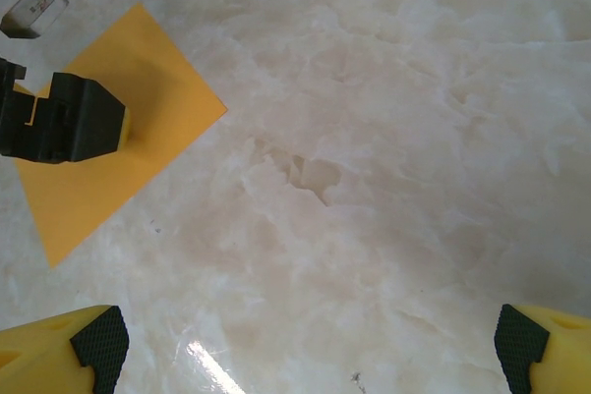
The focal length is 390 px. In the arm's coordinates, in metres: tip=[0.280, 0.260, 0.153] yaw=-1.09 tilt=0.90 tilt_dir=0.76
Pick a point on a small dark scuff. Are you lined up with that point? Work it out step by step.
Small dark scuff: at (356, 375)
Spot straight below the gripper: (395, 334)
Error right in the picture ~ -0.024 m
Error up in the picture ~ -0.022 m
Picture right, in the arm's axes = (cos(yaw), sin(yaw)) = (cos(-1.09), sin(-1.09)) = (0.462, -0.887)
Picture up, in the arm's axes = (-sin(yaw), cos(yaw)) = (0.887, 0.462)
Move = error right * picture right + error up * picture up = -0.024 * (0.462, -0.887) + (-0.022) * (0.887, 0.462) = (-0.031, 0.011) m
Target = tip + move = (0.280, 0.260) + (-0.031, 0.011) = (0.249, 0.271) m
Distance to move = sqrt((-0.031)**2 + 0.011**2) = 0.033 m
Lined up (within 0.02 m)? 0.033 >= 0.02, so no
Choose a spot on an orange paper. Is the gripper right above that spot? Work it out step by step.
Orange paper: at (134, 60)
Spot straight below the gripper: (395, 334)
Error right in the picture ~ -0.227 m
Error up in the picture ~ 0.249 m
Picture right, in the arm's axes = (cos(yaw), sin(yaw)) = (cos(-1.09), sin(-1.09)) = (0.462, -0.887)
Picture up, in the arm's axes = (-sin(yaw), cos(yaw)) = (0.887, 0.462)
Move = error right * picture right + error up * picture up = -0.227 * (0.462, -0.887) + 0.249 * (0.887, 0.462) = (0.116, 0.316) m
Target = tip + move = (0.280, 0.260) + (0.116, 0.316) = (0.396, 0.576) m
Distance to move = sqrt(0.116**2 + 0.316**2) = 0.337 m
Lined up (within 0.02 m)? 0.337 >= 0.02, so no
